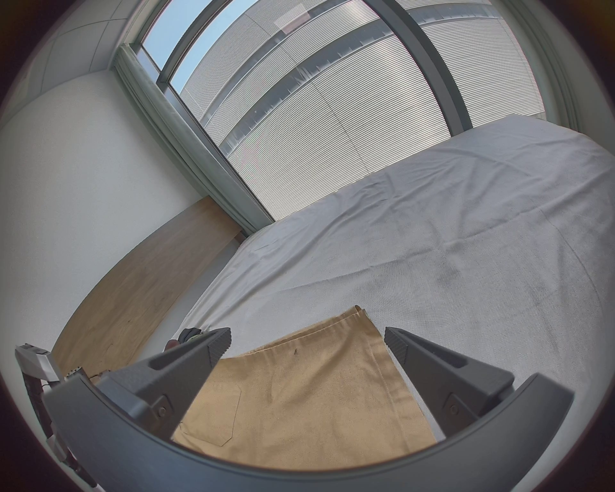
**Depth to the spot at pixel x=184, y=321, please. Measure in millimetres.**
688 millimetres

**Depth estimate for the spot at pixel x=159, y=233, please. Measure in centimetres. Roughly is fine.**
81 centimetres

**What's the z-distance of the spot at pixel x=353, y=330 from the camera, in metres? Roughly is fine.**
0.22 metres

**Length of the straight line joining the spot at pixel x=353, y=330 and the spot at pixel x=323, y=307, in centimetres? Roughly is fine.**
9 centimetres

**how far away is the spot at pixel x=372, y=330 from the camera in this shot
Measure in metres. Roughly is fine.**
0.21 metres

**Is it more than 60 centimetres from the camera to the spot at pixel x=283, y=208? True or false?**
True

